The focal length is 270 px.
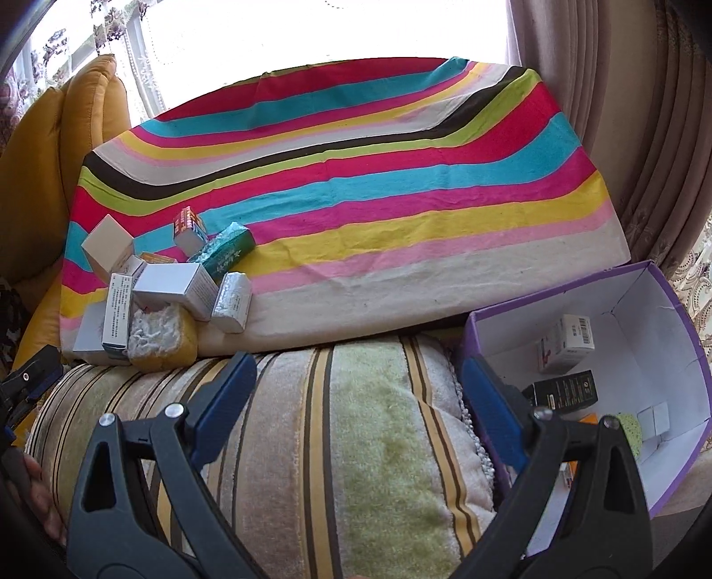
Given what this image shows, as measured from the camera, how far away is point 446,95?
469 mm

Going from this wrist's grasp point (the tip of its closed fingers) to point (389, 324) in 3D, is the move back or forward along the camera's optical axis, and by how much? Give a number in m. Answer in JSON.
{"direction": "forward", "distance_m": 0.077}

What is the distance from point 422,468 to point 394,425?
29 mm

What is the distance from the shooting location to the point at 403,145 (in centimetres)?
41.3

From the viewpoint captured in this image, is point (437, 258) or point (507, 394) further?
point (437, 258)

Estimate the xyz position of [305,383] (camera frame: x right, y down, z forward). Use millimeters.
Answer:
(-34, 66, 158)

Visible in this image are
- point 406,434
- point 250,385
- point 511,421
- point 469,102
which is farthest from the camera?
point 469,102

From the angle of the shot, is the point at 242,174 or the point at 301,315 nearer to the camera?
the point at 301,315

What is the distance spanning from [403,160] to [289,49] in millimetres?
468

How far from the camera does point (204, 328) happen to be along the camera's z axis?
21.4 cm

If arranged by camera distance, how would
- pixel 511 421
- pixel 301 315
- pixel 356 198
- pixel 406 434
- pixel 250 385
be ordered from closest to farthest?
pixel 511 421, pixel 250 385, pixel 406 434, pixel 301 315, pixel 356 198

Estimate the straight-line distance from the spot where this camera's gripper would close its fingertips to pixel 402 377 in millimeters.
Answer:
56

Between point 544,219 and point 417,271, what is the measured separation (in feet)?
0.596

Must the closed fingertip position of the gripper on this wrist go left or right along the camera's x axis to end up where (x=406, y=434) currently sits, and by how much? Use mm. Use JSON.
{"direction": "right", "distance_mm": 23}

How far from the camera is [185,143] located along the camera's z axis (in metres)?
0.495

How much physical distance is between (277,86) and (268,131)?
0.402ft

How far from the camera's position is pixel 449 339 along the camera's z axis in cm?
22.1

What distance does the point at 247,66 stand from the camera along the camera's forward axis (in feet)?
1.646

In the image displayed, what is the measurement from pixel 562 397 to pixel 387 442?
20.5cm

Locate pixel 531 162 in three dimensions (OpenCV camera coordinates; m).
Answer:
(0.258, -0.172, 0.328)

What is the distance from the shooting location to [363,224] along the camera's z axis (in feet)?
0.918

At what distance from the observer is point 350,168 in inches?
14.45

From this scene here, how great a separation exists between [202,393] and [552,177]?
44.2 cm

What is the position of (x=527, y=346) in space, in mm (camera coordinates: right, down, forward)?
(198, 83, 274)

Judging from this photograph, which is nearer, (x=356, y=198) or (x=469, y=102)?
(x=356, y=198)

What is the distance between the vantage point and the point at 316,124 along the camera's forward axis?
1.744ft

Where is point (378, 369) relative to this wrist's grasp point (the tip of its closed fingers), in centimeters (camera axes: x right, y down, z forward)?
(1.1, 2.4, 4.3)
